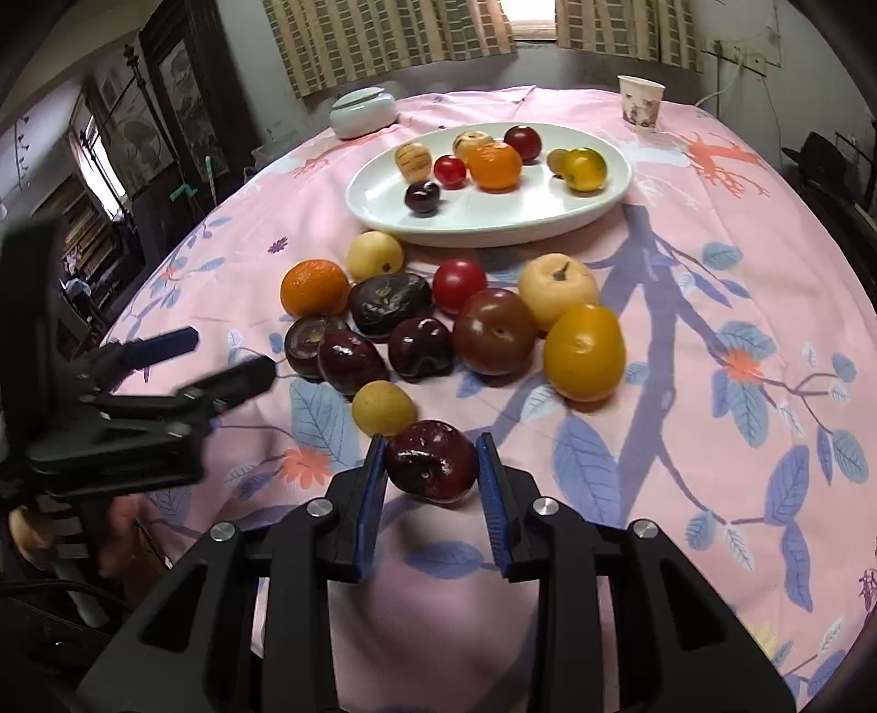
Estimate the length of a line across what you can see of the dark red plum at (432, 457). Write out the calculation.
Real size ≈ 3.0 cm
Opposite edges: (423, 500), (440, 421)
Apparent size = √((440 − 423)² + (500 − 421)²) = 81 px
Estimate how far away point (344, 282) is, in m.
0.204
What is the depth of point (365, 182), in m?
0.297
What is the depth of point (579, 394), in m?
0.131
